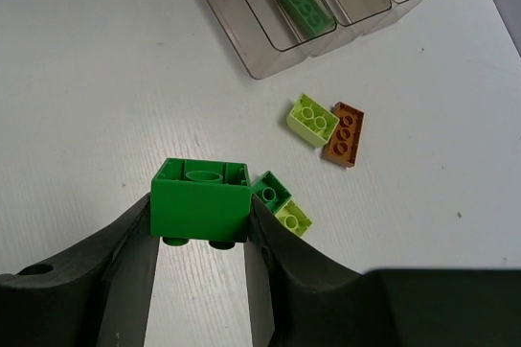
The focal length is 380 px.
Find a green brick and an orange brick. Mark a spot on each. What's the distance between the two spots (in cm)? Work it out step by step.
Green brick: pixel (309, 121), depth ≈ 37.7 cm
Orange brick: pixel (339, 150), depth ≈ 38.1 cm
Offset across the image ≈ 4.3 cm
Depth offset = 38.1 − 37.7 = 0.4 cm
Total distance = √(offset across the image² + depth offset²) = √(4.3² + 0.4²) = 4.3 cm
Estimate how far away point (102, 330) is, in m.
0.072
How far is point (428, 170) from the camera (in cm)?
42.2
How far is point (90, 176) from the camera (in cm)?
32.0
